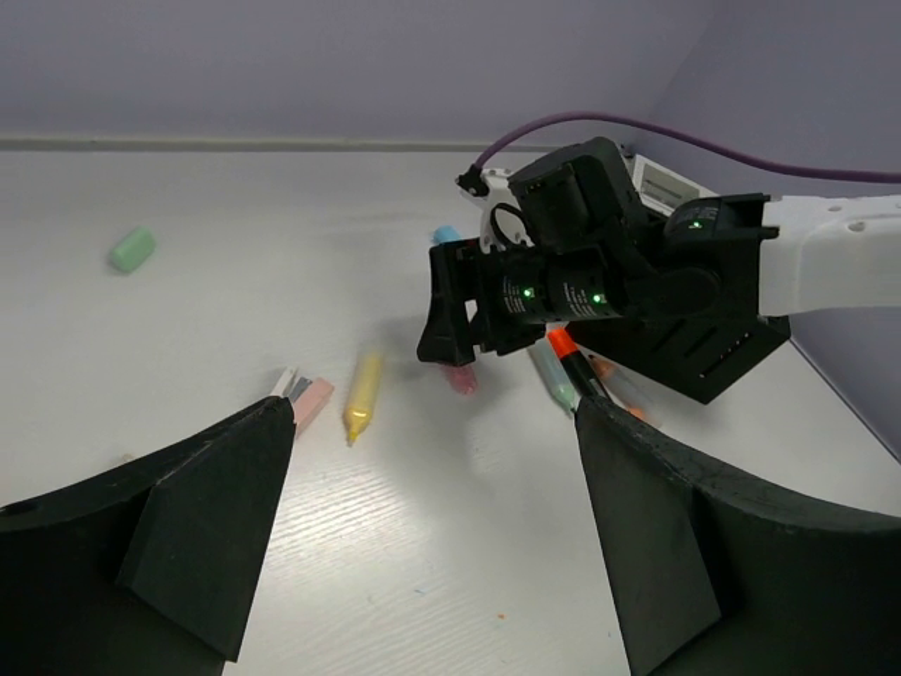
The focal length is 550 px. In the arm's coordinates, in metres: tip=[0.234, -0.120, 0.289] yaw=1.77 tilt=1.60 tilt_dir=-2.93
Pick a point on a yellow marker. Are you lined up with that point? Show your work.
Yellow marker: pixel (363, 390)
Spot straight below the gripper: (309, 644)
Offset right in the image ≈ 0.013 m
Offset up in the image ≈ 0.195 m
Image right, in the arm's axes = (cos(yaw), sin(yaw)) = (cos(1.77), sin(1.77)) = (-0.198, 0.980)
Image up, in the arm's axes = (-sin(yaw), cos(yaw)) = (-0.980, -0.198)
Move = offset right × image right + offset up × image up = 0.013 × (-0.198, 0.980) + 0.195 × (-0.980, -0.198) = (-0.194, -0.026) m
Goal = tip + move = (0.234, -0.120) + (-0.194, -0.026) = (0.040, -0.146) m
Distance to move = √((-0.194)² + (-0.026)²) = 0.196 m
Lined up (within 0.02 m)? 0.196 ≥ 0.02, so no
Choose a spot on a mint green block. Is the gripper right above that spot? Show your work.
Mint green block: pixel (138, 245)
Spot straight below the gripper: (309, 644)
Offset right in the image ≈ -0.204 m
Offset up in the image ≈ 0.300 m
Image right, in the arm's axes = (cos(yaw), sin(yaw)) = (cos(1.77), sin(1.77)) = (-0.198, 0.980)
Image up, in the arm's axes = (-sin(yaw), cos(yaw)) = (-0.980, -0.198)
Move = offset right × image right + offset up × image up = -0.204 × (-0.198, 0.980) + 0.300 × (-0.980, -0.198) = (-0.254, -0.259) m
Goal = tip + move = (0.234, -0.120) + (-0.254, -0.259) = (-0.020, -0.379) m
Distance to move = √((-0.254)² + (-0.259)²) = 0.363 m
Lined up (within 0.02 m)? 0.363 ≥ 0.02, so no
